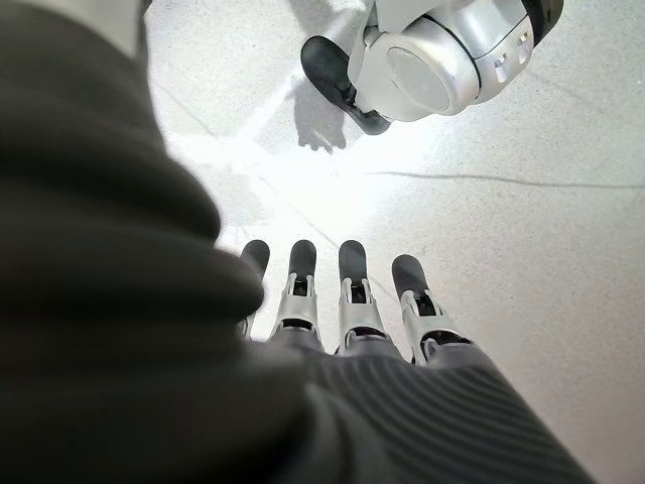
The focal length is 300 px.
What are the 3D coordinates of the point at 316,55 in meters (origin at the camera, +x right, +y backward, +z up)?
(0.030, -0.466, 0.292)

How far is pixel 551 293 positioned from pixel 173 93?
2.504 ft

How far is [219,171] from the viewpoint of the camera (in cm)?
54.6

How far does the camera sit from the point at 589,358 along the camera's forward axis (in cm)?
56.6

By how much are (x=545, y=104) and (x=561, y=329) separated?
40.5 cm

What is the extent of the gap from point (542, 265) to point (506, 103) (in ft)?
0.953

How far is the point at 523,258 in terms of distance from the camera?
1.762 ft

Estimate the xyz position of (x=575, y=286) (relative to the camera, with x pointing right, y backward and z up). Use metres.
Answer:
(0.504, -0.538, -0.078)

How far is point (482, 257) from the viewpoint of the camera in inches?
21.44

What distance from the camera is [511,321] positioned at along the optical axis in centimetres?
56.4

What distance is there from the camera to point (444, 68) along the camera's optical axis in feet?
0.687

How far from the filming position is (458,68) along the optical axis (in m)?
0.209

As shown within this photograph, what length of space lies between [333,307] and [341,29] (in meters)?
0.485

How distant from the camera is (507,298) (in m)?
0.556

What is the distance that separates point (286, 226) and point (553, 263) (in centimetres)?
48.4

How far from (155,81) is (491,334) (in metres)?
0.764

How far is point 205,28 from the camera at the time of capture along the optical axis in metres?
0.491

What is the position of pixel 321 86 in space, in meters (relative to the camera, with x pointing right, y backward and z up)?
(0.040, -0.483, 0.255)
